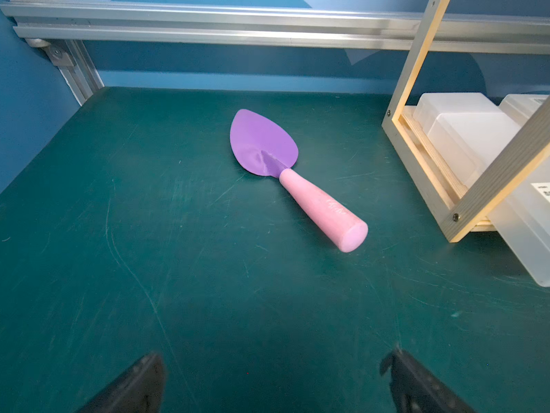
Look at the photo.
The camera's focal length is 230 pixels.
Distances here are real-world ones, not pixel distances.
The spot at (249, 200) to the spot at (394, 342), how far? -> ~5.9 inches.
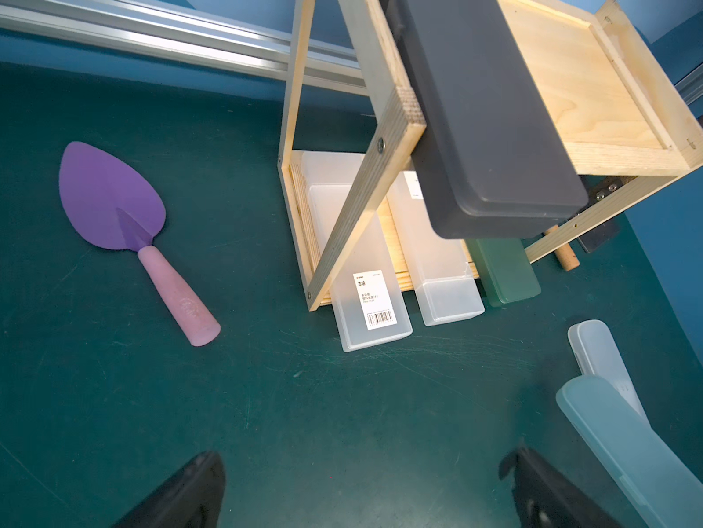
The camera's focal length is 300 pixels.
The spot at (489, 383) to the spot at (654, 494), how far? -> ~6.6 inches.
